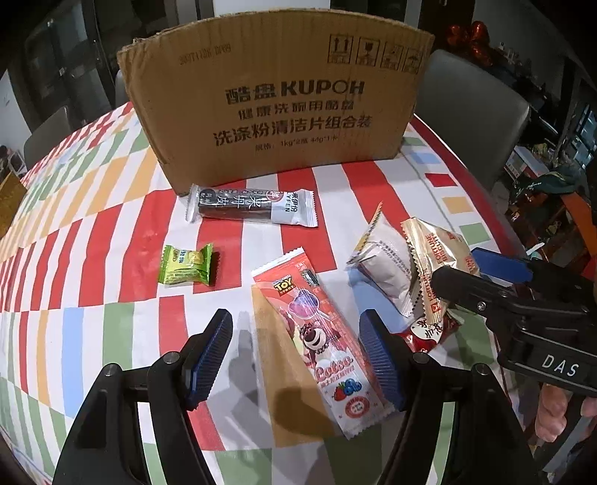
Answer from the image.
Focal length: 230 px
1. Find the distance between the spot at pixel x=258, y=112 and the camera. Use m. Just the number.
0.143
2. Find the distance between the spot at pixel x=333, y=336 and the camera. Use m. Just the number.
0.127
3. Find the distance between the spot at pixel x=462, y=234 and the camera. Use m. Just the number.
0.175
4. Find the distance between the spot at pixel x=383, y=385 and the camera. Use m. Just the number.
0.076
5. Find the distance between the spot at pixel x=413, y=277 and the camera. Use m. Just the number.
0.128
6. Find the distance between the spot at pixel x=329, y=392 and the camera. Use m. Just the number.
0.113
